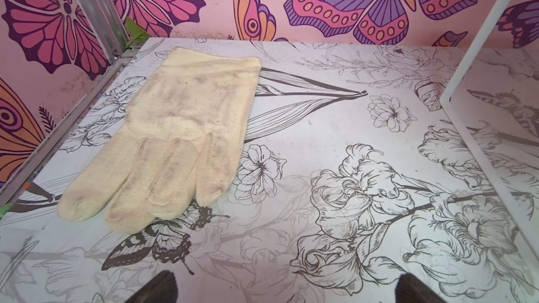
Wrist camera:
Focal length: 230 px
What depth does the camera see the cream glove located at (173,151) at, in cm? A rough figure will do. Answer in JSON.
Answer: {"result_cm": 21}
